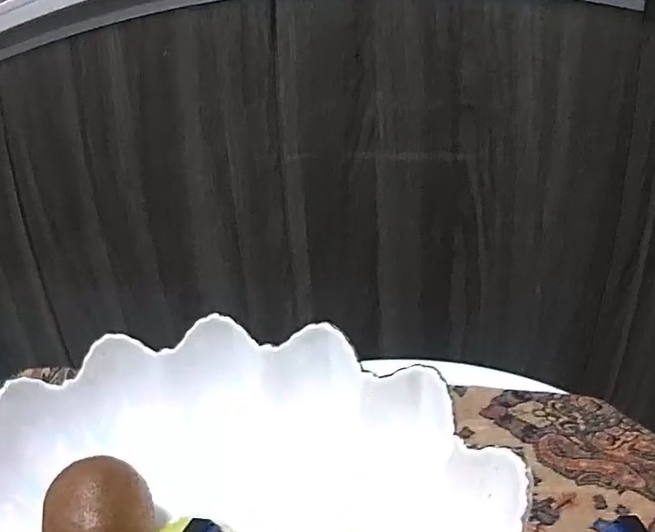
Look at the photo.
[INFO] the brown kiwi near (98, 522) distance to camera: 18.9 centimeters.
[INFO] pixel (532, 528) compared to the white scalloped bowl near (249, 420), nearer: Pixel (532, 528).
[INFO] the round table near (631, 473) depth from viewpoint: 23.9 centimeters.
